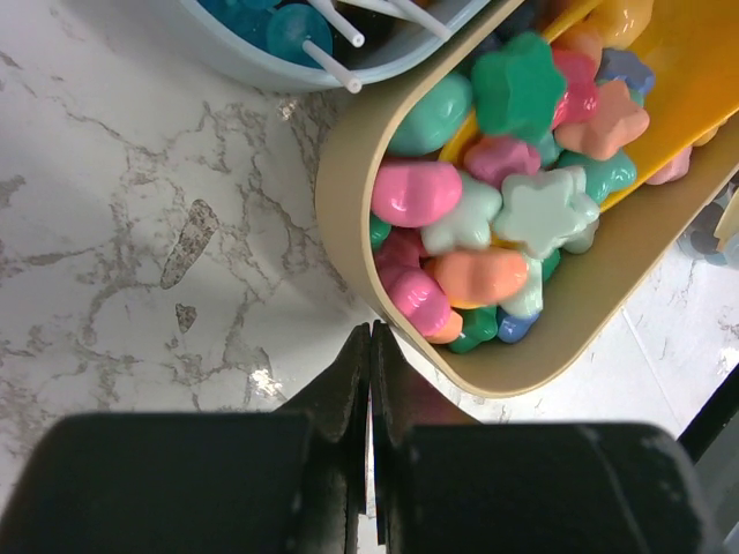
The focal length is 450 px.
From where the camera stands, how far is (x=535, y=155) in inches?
4.99

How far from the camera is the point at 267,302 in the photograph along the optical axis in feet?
0.47

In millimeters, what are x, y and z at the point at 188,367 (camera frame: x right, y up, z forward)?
(-56, -27, 136)

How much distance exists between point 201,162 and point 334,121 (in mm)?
40

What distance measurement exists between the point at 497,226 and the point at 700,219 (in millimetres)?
148

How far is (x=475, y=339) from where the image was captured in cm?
14.4

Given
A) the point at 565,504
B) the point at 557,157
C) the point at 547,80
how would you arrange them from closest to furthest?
the point at 565,504 → the point at 547,80 → the point at 557,157

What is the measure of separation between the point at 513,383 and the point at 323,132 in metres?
0.09

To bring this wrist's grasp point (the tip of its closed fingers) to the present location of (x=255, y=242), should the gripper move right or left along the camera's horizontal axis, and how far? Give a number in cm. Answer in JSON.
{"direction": "left", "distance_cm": 3.4}

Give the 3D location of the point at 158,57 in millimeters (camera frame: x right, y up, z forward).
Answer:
(-54, 55, 111)

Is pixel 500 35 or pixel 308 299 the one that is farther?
pixel 308 299

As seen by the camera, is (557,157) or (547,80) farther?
(557,157)

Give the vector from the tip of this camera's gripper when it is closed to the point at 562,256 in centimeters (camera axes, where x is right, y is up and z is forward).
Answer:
(7.2, 2.7, 2.0)

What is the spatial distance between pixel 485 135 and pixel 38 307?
0.13 metres

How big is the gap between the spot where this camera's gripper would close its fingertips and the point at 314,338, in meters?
0.02

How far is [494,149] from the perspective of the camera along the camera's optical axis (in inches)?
4.85

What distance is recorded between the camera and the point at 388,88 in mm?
104

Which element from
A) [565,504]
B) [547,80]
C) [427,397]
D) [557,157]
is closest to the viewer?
[565,504]

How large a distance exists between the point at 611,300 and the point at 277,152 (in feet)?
0.38

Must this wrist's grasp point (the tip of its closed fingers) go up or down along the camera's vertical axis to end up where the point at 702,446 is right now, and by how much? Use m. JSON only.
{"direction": "down", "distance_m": 0.098}

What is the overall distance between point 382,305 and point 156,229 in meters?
0.07

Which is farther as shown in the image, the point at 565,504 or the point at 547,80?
the point at 547,80

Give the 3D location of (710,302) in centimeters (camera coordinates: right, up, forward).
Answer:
(19.5, -1.4, 26.1)

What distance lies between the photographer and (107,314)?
12.2cm

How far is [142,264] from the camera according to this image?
12.3 centimetres

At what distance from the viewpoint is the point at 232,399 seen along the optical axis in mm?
146

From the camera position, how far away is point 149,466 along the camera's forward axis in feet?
0.10
